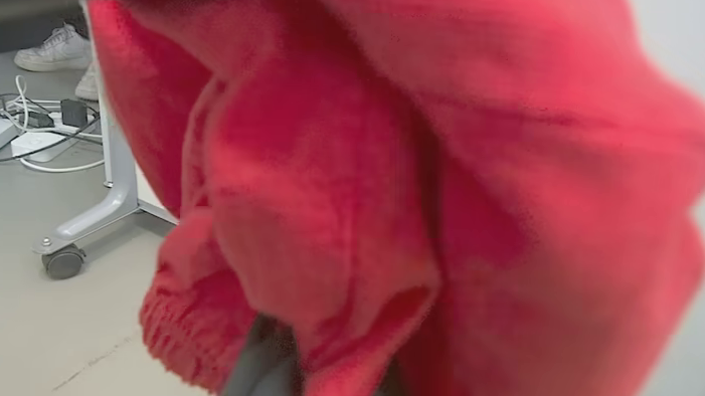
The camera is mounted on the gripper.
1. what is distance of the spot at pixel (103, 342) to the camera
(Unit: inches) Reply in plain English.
In camera coordinates, the spot at pixel (103, 342) has a depth of 26.9 inches.
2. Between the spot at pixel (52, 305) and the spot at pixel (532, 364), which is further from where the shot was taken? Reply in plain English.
From the camera's viewpoint, the farther of the spot at pixel (532, 364) and the spot at pixel (52, 305) is the spot at pixel (52, 305).
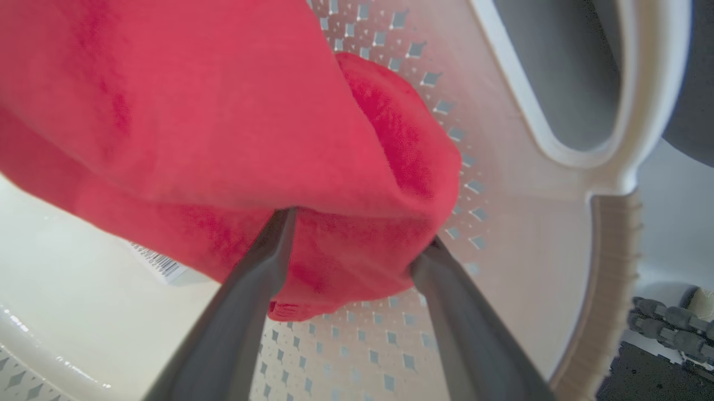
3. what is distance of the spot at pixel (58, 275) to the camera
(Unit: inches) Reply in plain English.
In camera coordinates, the spot at pixel (58, 275) has a depth of 6.4 inches.
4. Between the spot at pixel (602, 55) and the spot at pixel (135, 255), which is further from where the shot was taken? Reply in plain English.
From the camera's viewpoint, the farther of the spot at pixel (135, 255) and the spot at pixel (602, 55) is the spot at pixel (602, 55).
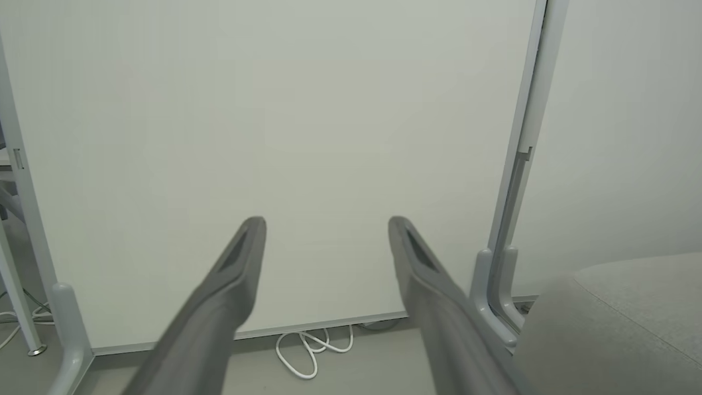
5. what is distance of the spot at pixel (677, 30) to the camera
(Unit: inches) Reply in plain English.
In camera coordinates, the spot at pixel (677, 30) has a depth of 30.2 inches.
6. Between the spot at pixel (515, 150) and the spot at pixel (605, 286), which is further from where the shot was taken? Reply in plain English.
From the camera's viewpoint, the farther of the spot at pixel (605, 286) and the spot at pixel (515, 150) is the spot at pixel (515, 150).
